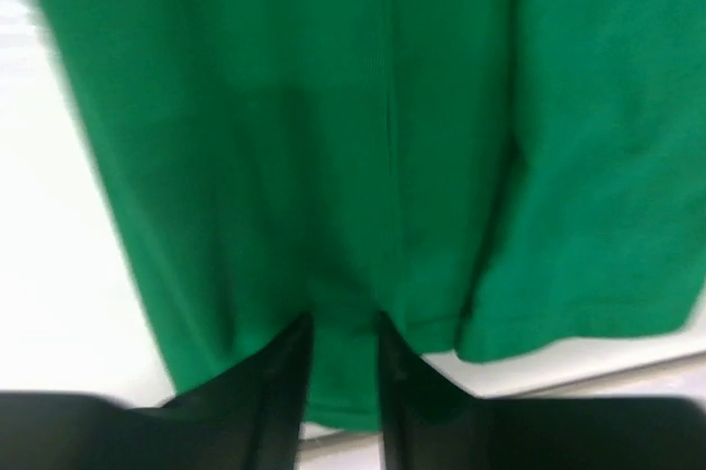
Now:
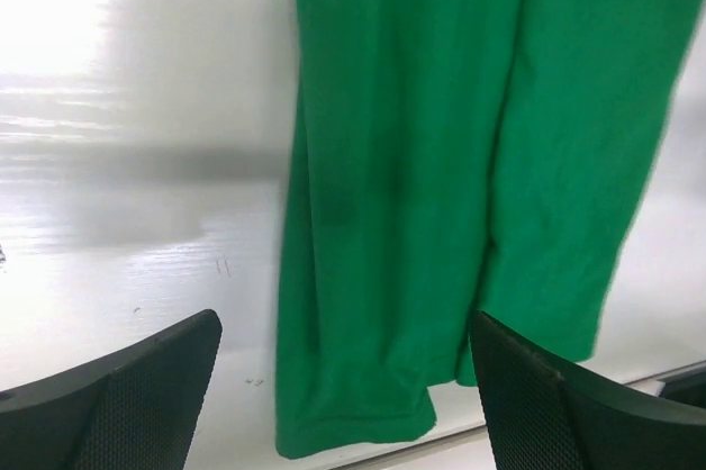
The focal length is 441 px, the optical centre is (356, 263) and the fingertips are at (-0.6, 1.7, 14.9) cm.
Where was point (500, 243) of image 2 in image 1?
[531, 152]
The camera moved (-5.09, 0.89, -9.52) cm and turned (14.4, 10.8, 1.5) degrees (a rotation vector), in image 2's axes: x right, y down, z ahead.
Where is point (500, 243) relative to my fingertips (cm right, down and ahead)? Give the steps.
Same point in image 1: (531, 152)
Lens distortion: small
With the camera's turn undone = (531, 152) rotated by (-14.4, -10.8, -1.5) degrees = (435, 265)
Disparity in x = 435 - 500 = -65 px
Pixels from centre = 435 - 356 = 79 px
Depth = (focal length * move right - pixels from centre * move ahead) / disparity = (441 * (-5.09) - 79 * (-9.52)) / (-65) = (-2244.69 - (-752.08)) / (-65) = -1492.61 / (-65) = 23.0 cm
Right of the camera = (x - centre x) * depth / focal length = (500 - 356) * 23.0 / 441 = 7.5 cm
Down from the camera = (y - centre y) * depth / focal length = (243 - 263) * 23.0 / 441 = -1.0 cm
From the fingertips = (right, down, depth) - fingertips = (7.5, -1.0, 23.0) - (-0.6, 1.7, 14.9) = (8.1, -2.7, 8.1) cm
Between the fingers? no
